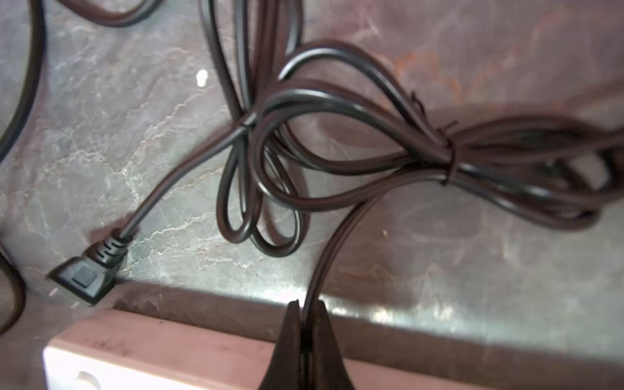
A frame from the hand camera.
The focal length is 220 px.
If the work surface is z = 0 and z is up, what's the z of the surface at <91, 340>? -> 2.6 cm.
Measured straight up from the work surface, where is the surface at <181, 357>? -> 2.3 cm.
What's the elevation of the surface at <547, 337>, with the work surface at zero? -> 0.0 cm.
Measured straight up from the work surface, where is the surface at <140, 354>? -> 2.7 cm.
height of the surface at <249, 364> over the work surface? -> 1.9 cm.
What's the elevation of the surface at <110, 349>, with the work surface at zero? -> 2.8 cm.
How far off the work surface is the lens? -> 10.0 cm.
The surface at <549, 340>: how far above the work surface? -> 0.0 cm.
